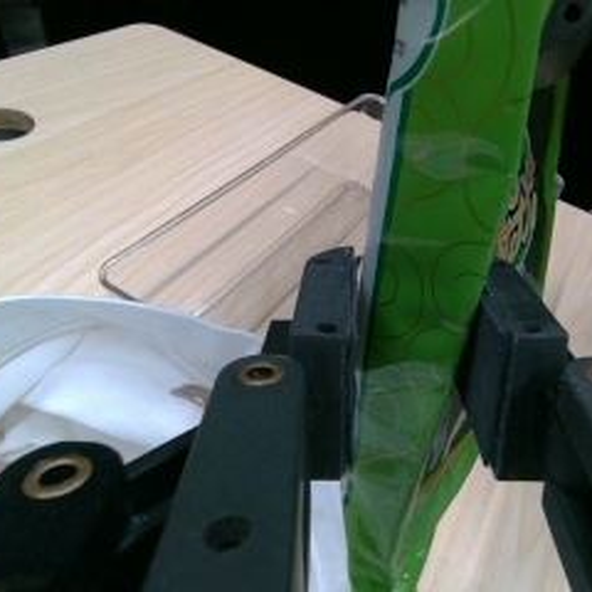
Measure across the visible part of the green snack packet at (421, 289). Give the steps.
Actual size ≈ 1.9 cm
Edge pixels: (363, 280), (477, 298)
Size in the image = √((477 − 363)² + (298 − 280)²) = 115 px
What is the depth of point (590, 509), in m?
0.07
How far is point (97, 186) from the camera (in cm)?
37.5
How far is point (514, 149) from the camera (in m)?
0.08
